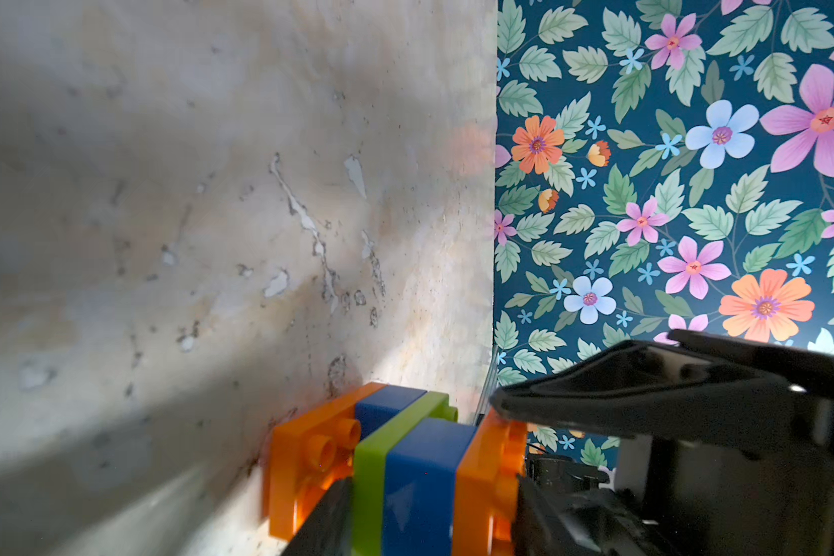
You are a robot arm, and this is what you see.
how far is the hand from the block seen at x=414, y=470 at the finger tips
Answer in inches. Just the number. 0.6
